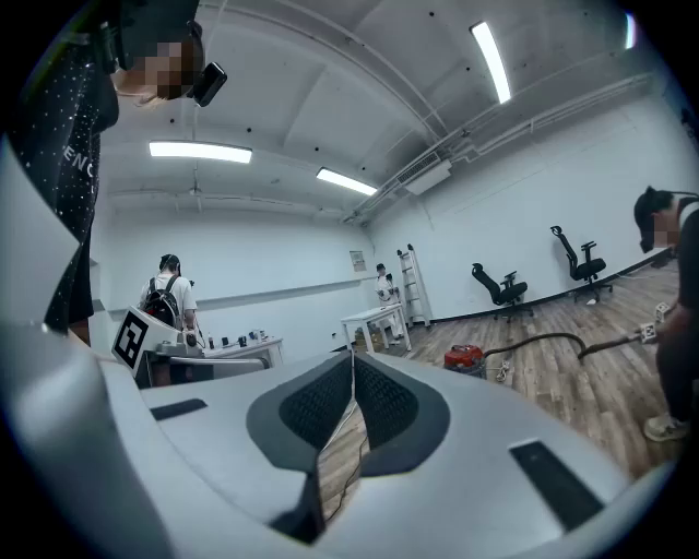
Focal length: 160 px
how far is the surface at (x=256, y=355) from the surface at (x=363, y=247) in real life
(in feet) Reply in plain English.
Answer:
The real-world distance between the surface at (x=363, y=247) and the surface at (x=256, y=355) is approximately 12.3 ft.
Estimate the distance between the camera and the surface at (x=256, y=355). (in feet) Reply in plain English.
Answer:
The surface at (x=256, y=355) sits 8.3 ft from the camera.
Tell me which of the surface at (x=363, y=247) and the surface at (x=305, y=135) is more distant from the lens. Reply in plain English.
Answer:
Comparing the surface at (x=363, y=247) with the surface at (x=305, y=135), the object at greater depth is the surface at (x=363, y=247).
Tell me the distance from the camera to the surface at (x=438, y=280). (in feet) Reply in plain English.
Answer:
In camera coordinates, the surface at (x=438, y=280) has a depth of 11.6 ft.
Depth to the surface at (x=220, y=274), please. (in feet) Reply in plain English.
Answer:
The distance from the camera to the surface at (x=220, y=274) is 7.9 ft.
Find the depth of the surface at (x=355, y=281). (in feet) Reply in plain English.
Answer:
The distance from the camera to the surface at (x=355, y=281) comes out to 14.2 ft.
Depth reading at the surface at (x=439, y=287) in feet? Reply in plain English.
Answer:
From where the picture was taken, the surface at (x=439, y=287) is about 11.6 ft away.
